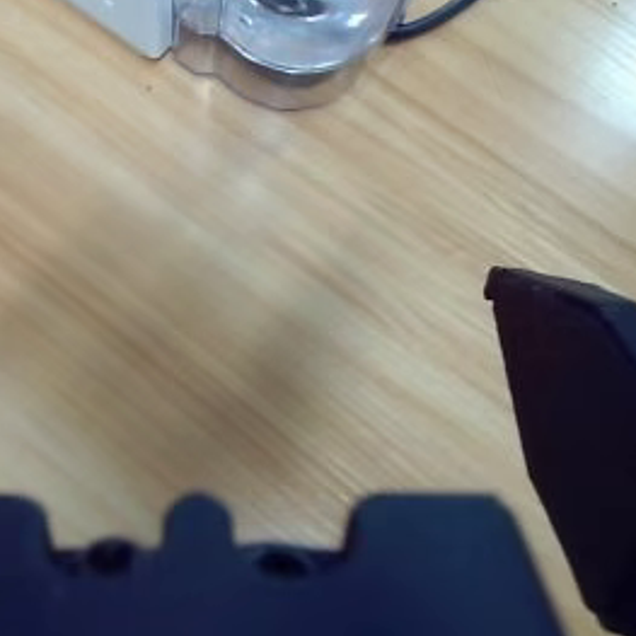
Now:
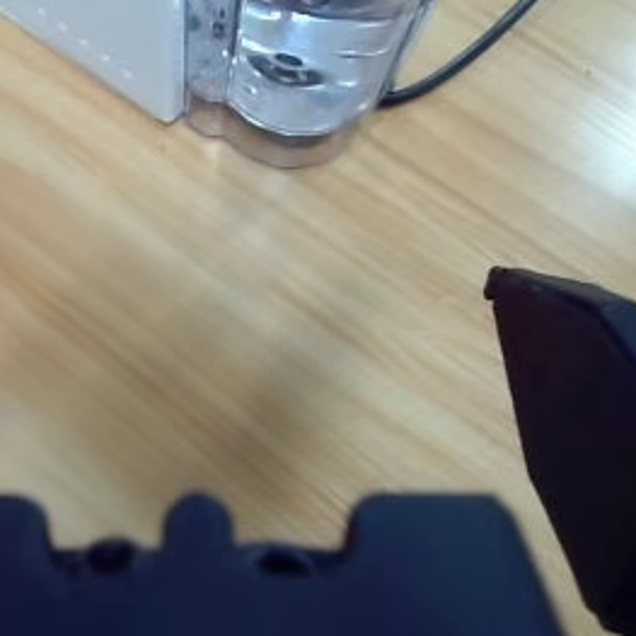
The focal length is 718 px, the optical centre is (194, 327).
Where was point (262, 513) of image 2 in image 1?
[261, 488]
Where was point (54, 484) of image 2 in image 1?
[42, 461]
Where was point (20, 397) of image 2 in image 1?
out of view
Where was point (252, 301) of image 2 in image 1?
[247, 257]
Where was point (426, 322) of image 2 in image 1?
[434, 280]
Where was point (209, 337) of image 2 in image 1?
[200, 296]
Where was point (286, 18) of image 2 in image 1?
out of view
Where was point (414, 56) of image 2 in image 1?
out of view
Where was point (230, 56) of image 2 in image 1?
out of view
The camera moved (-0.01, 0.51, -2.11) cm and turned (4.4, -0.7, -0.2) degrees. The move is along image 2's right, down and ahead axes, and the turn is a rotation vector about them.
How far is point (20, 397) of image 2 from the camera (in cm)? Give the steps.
In image 1: out of view, so can't triangulate
Depth ≈ 27.3 cm
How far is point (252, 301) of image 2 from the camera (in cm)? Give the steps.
In image 1: (247, 257)
Lens distortion: small
Without the rotation = (247, 257) rotated by (-4.4, 0.7, 0.2) degrees = (256, 313)
Disparity in y = 313 - 301 = 12 px
Pixels from centre = 313 - 327 = -14 px
Depth = (focal length · move down - pixels from centre · move ahead) / disparity = (718 · 0.51 - (-14) · (-2.11)) / 12 = (366.18 - 29.54) / 12 = 336.64 / 12 = 28.1 cm
